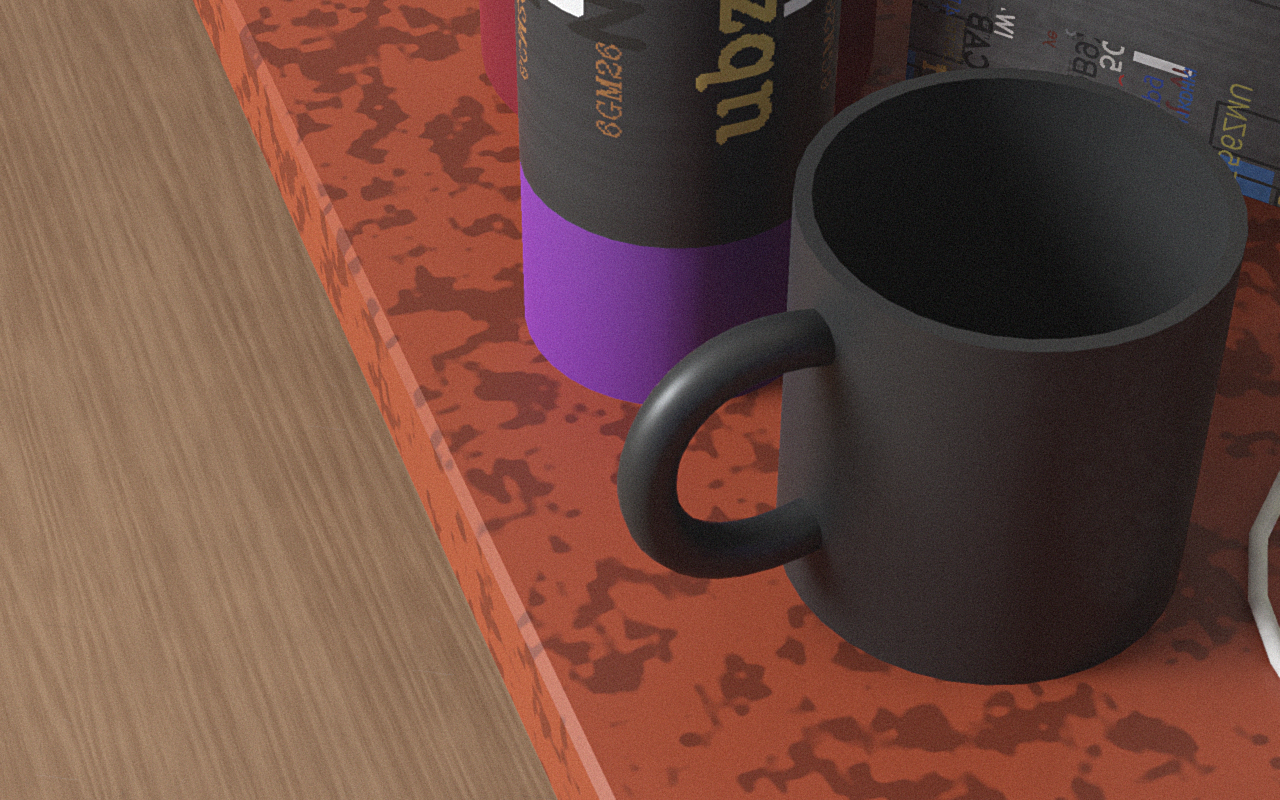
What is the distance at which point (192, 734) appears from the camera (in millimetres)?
1386

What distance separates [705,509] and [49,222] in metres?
1.243

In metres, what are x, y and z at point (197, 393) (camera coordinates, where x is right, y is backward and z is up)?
(-0.256, -1.573, 0.004)

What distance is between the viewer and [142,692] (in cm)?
140.6

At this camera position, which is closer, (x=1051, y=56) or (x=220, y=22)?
(x=1051, y=56)

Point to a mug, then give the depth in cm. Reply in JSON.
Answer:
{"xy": [961, 436], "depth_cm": 44.0}

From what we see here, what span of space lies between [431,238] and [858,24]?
4.12 inches

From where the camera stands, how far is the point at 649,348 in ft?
1.708

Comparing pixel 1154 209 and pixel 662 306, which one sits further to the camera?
pixel 662 306

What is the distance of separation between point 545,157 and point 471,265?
0.204 feet

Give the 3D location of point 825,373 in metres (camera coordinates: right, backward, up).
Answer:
(0.031, -0.452, 0.004)

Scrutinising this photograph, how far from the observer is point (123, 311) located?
1626 millimetres

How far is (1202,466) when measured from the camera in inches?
20.43

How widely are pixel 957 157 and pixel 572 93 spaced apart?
70mm

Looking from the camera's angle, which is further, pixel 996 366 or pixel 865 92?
pixel 865 92

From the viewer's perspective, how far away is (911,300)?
51.0 centimetres

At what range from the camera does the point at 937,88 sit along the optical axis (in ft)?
1.564

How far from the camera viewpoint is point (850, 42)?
589 mm
